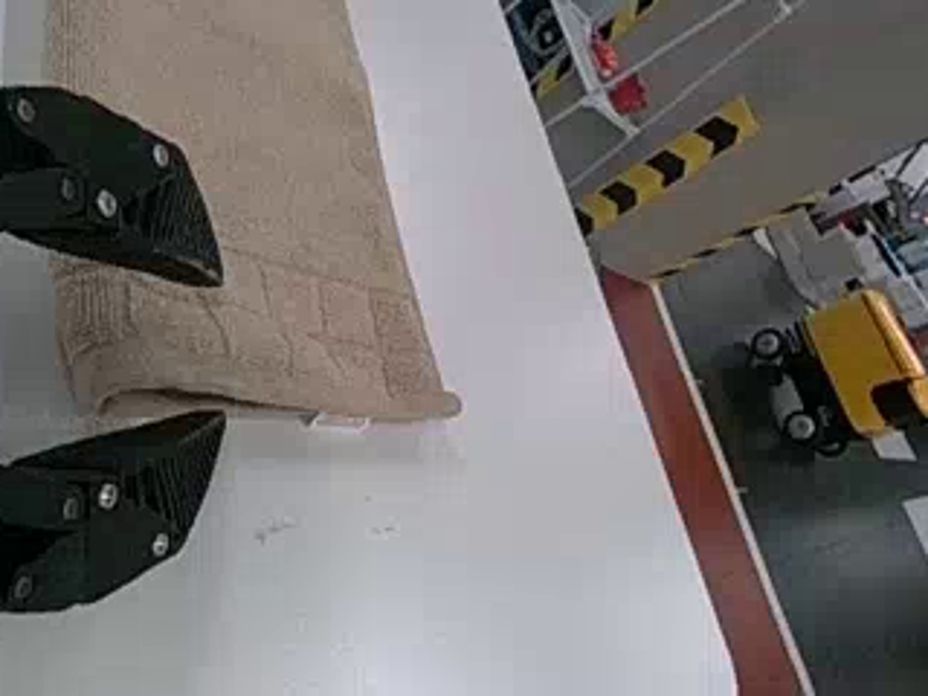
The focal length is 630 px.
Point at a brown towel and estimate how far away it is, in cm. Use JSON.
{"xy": [233, 73], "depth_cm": 29.8}
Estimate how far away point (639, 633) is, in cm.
34.3
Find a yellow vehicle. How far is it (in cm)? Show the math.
Position in the image: (848, 358)
Edge pixels: (820, 310), (870, 436)
Apparent span = sqrt((870 - 820)^2 + (436 - 310)^2) = 136 px
True span: about 74.5 cm
Depth = focal length * true span / apparent span = 630 * 74.5 / 136 = 345.1 cm
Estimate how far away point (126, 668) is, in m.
0.171
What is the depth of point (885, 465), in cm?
547.0
